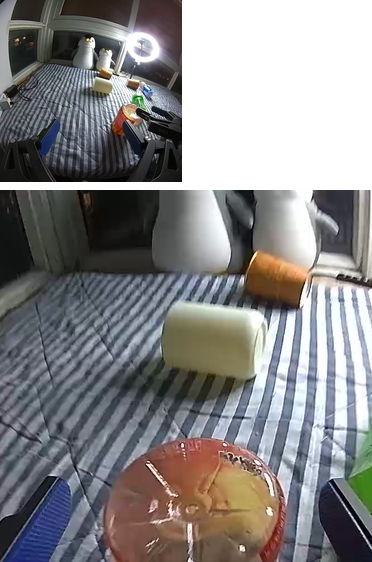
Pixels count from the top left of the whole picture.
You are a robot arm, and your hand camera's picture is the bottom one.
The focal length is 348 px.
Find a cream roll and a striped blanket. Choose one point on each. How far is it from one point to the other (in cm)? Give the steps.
Cream roll: at (214, 346), depth ≈ 34.5 cm
Striped blanket: at (91, 389), depth ≈ 38.4 cm
Difference across the image ≈ 14.4 cm
Depth difference = 38.4 - 34.5 = 3.9 cm
Total distance = √(difference across the image² + depth difference²) = √(14.4² + 3.9²) = 14.9 cm
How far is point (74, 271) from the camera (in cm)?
81.5
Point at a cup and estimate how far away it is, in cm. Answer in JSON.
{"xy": [195, 530], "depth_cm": 13.7}
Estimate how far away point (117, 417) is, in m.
0.343
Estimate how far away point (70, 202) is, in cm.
74.2
